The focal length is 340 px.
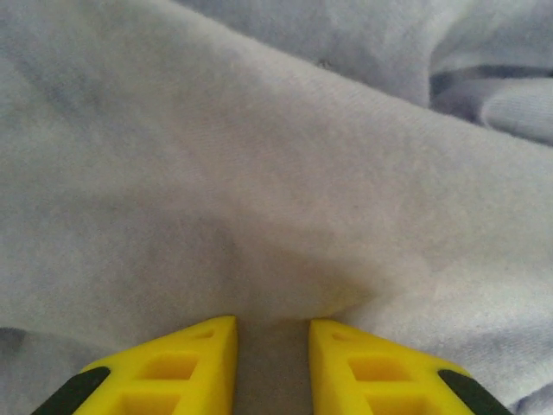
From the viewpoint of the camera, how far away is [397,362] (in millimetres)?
69

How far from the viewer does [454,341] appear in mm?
89

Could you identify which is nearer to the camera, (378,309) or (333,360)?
(333,360)

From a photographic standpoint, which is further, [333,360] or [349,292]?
[349,292]

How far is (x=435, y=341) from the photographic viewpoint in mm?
89

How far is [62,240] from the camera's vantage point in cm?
9.3

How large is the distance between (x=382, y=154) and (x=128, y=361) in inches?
2.78

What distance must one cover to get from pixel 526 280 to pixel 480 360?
24mm

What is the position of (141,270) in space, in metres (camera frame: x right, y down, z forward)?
(-0.036, 0.016, 0.094)

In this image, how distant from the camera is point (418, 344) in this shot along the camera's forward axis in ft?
0.291

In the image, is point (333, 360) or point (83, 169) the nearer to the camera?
point (333, 360)

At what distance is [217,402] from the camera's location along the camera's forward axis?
2.65 inches

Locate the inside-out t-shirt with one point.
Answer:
[285, 173]

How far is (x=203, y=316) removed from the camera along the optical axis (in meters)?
0.096

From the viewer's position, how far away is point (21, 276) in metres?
0.092

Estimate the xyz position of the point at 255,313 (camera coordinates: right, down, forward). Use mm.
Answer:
(-4, 29, 96)

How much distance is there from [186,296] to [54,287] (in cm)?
3.5

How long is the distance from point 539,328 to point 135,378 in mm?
99
